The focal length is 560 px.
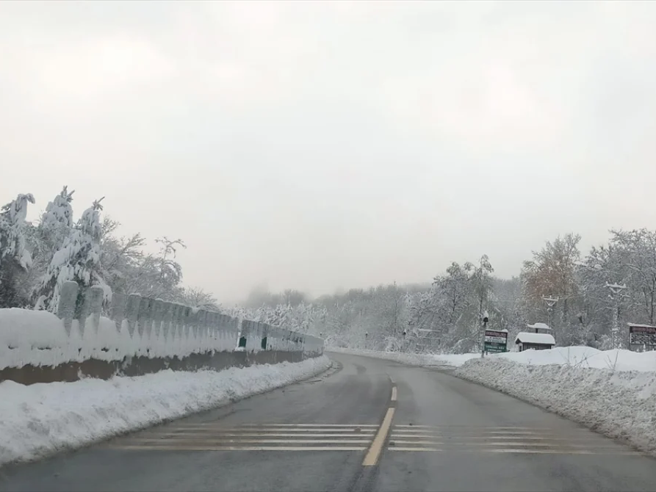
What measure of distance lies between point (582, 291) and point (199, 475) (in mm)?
71216

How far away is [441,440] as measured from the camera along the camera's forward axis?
8.77 m

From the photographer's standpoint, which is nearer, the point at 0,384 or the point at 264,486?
the point at 264,486

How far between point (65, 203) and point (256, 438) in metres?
30.2

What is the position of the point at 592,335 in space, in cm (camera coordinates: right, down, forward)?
(3242, 1105, 6672)

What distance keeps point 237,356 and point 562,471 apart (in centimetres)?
1461

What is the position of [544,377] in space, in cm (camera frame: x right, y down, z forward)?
(720, 436, 1819)

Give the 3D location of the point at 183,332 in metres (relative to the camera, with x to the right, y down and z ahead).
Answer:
(-3.83, 2.31, 15.39)

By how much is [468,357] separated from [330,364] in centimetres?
1326

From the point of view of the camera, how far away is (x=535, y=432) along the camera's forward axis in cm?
985

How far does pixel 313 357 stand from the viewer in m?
43.0

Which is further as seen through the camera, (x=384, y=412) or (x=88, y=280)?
(x=88, y=280)

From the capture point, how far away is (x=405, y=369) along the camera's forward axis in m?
42.7

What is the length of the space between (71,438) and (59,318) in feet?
8.95

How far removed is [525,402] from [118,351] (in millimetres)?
11221

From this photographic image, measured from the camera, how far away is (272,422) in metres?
10.6

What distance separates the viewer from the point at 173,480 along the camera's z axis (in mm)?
5952

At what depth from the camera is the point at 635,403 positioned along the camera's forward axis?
1060cm

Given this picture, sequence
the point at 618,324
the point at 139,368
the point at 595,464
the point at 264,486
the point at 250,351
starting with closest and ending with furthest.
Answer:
1. the point at 264,486
2. the point at 595,464
3. the point at 139,368
4. the point at 250,351
5. the point at 618,324

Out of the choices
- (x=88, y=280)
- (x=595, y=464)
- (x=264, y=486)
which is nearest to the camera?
(x=264, y=486)

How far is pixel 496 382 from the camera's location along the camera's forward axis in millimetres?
23159

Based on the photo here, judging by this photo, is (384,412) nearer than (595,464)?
No

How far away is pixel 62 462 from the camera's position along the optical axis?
6639 mm
